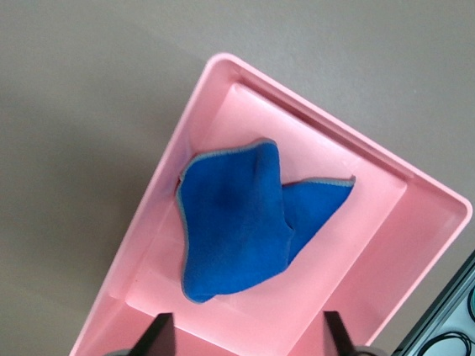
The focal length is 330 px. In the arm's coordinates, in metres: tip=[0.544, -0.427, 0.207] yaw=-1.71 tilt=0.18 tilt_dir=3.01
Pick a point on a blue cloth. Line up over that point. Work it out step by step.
Blue cloth: pixel (247, 223)
Where the gripper would land: (257, 219)
Gap right in the picture ~ -0.011 m
Gap up in the picture ~ -0.009 m
Picture right, in the arm's axes = (cos(yaw), sin(yaw)) = (cos(-1.71), sin(-1.71)) = (-0.139, -0.990)
Picture up, in the arm's axes = (-sin(yaw), cos(yaw)) = (0.990, -0.139)
Move = gap right * picture right + gap up * picture up = -0.011 * (-0.139, -0.990) + (-0.009) * (0.990, -0.139) = (-0.007, 0.012) m
Goal = tip + move = (0.544, -0.427) + (-0.007, 0.012) = (0.537, -0.415) m
Distance to move = sqrt((-0.007)**2 + 0.012**2) = 0.014 m
Lined up to begin with (within 0.02 m)? 0.014 < 0.02, so yes
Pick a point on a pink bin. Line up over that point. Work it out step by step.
Pink bin: pixel (250, 344)
Where the gripper would land: (257, 219)
Gap right in the picture ~ -0.014 m
Gap up in the picture ~ -0.194 m
Picture right, in the arm's axes = (cos(yaw), sin(yaw)) = (cos(-1.71), sin(-1.71)) = (-0.139, -0.990)
Picture up, in the arm's axes = (-sin(yaw), cos(yaw)) = (0.990, -0.139)
Move = gap right * picture right + gap up * picture up = -0.014 * (-0.139, -0.990) + (-0.194) * (0.990, -0.139) = (-0.190, 0.041) m
Goal = tip + move = (0.544, -0.427) + (-0.190, 0.041) = (0.354, -0.386) m
Distance to move = sqrt((-0.190)**2 + 0.041**2) = 0.194 m
Lined up to begin with (within 0.02 m)? 0.194 >= 0.02, so no
